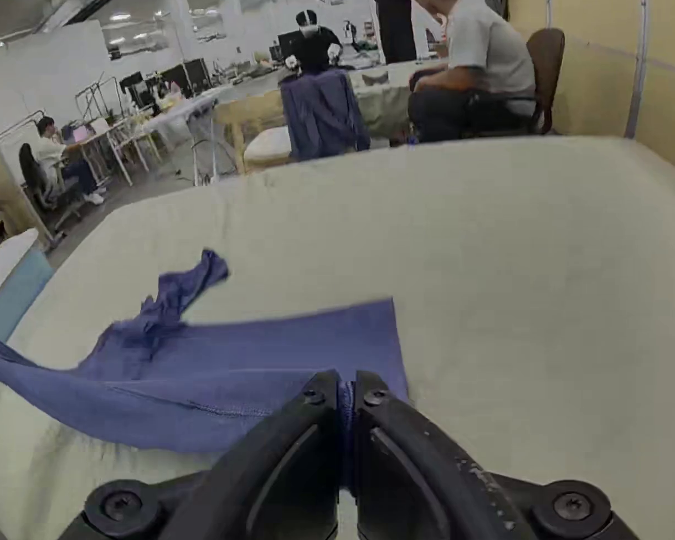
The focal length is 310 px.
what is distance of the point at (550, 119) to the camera 1.136 m from the camera.
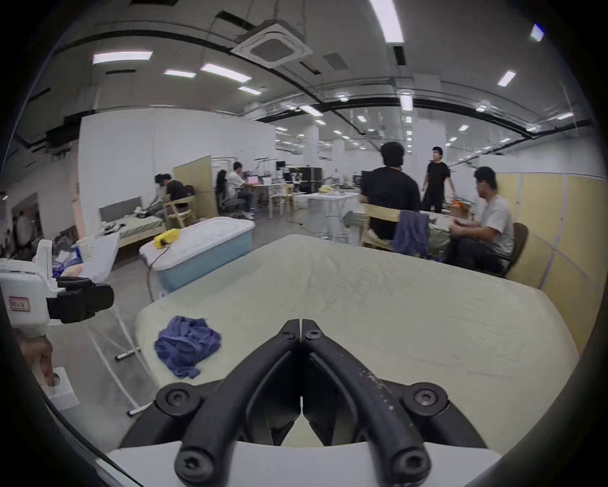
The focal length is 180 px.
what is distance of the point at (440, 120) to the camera 3.959 m from the camera.
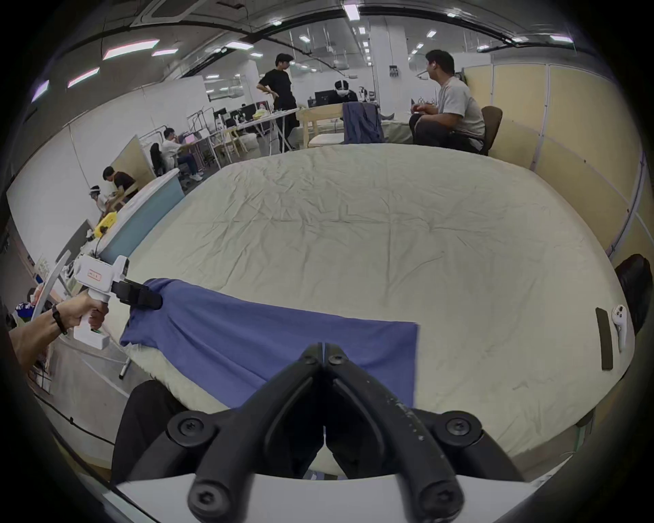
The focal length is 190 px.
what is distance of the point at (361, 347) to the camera 0.234 m from the camera.
